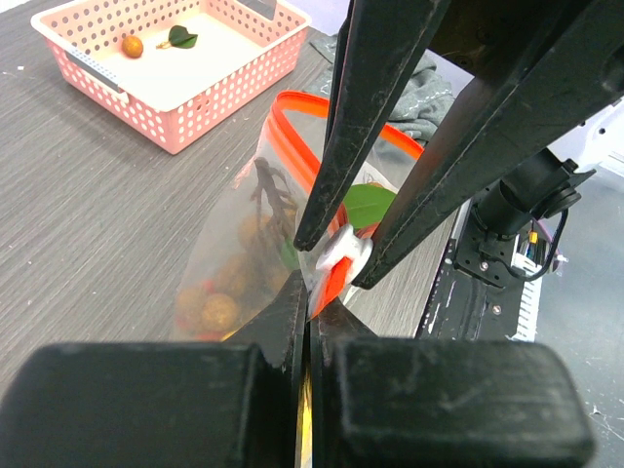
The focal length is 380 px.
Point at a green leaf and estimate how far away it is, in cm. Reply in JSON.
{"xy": [180, 38], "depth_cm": 57.9}
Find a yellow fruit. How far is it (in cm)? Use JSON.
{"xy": [131, 46], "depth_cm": 52.9}
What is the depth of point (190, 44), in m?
0.58
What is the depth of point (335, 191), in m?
0.10
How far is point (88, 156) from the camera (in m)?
0.45
